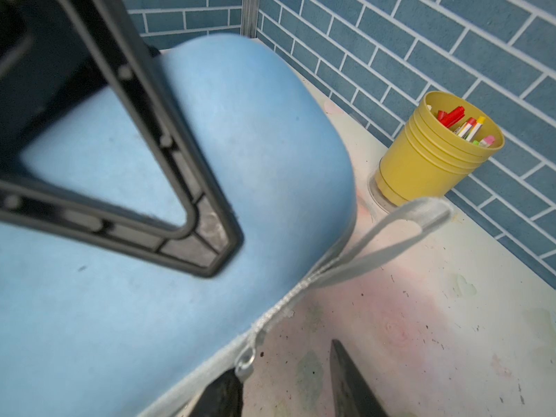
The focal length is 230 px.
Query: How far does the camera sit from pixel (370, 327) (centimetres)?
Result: roughly 29.9 cm
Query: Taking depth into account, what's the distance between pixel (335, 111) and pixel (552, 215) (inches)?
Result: roughly 17.5 in
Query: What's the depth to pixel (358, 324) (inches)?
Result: roughly 11.8 in
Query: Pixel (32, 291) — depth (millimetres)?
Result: roughly 66 mm
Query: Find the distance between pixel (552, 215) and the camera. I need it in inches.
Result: roughly 15.3 in
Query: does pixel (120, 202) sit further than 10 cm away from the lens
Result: nope
